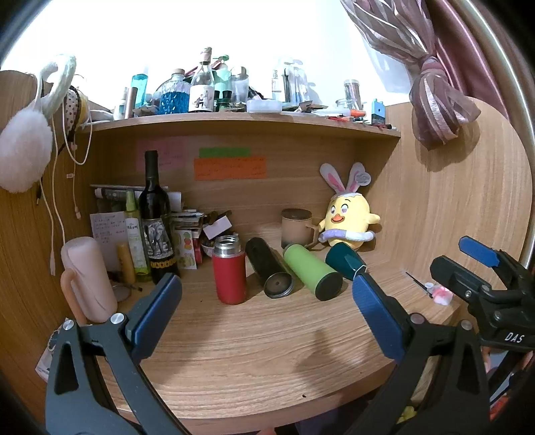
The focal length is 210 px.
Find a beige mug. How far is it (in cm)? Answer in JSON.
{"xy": [298, 228], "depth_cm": 57.6}
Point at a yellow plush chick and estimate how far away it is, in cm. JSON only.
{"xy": [348, 216], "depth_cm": 56.1}
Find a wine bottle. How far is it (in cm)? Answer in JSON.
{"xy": [154, 209], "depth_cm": 36.8}
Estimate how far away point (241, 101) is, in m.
0.433
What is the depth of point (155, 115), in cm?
30.0
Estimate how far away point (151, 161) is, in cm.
35.5
